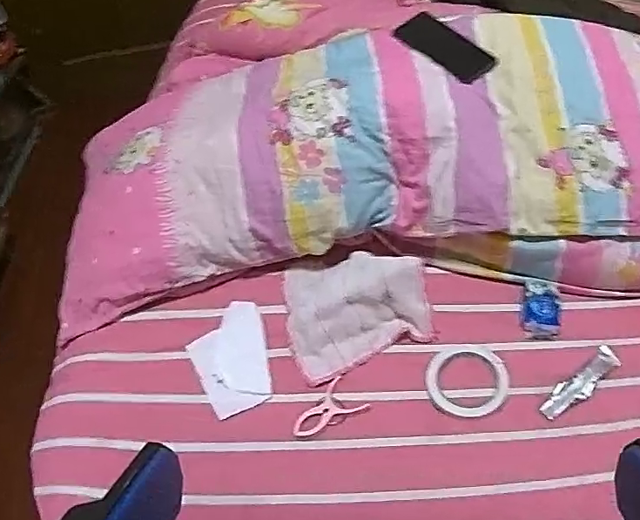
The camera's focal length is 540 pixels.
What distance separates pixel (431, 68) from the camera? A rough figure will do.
743 mm
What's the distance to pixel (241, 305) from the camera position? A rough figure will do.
749 mm
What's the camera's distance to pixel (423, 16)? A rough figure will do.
813 mm
